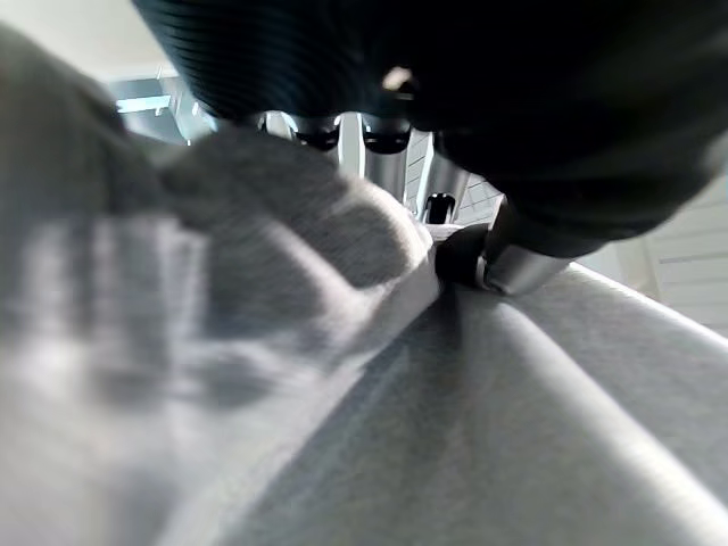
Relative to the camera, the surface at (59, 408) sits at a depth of 0.06 m.
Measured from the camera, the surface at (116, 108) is 0.07 m away.
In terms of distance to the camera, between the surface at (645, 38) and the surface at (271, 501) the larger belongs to the surface at (271, 501).
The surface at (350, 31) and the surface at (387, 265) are 0.05 m apart.
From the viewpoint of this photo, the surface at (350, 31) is 0.06 m away.
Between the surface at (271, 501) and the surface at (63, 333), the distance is 0.05 m.
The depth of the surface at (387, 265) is 0.09 m.
